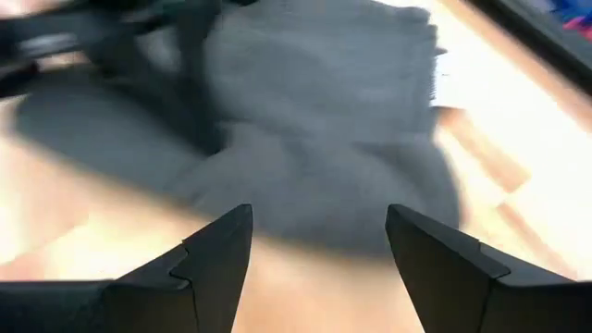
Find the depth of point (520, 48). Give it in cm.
25.9
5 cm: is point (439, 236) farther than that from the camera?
Yes
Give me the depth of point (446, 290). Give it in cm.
7.2
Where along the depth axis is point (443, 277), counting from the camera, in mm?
73
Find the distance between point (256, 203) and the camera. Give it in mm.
164
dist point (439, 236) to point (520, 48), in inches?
10.6
